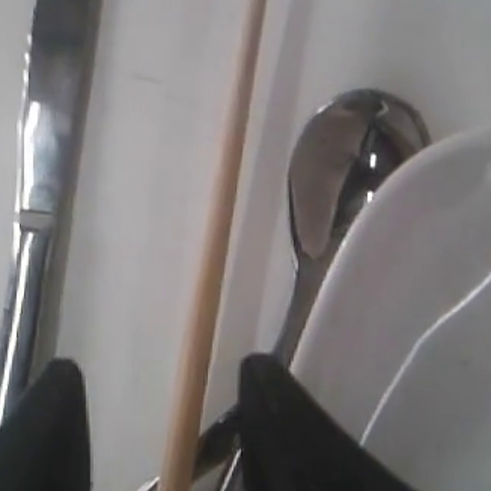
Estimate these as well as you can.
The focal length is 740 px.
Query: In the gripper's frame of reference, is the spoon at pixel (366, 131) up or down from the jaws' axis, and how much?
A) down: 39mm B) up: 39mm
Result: B
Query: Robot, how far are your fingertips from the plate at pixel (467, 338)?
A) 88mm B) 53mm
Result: A
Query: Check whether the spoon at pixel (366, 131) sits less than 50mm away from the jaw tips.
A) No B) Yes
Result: A
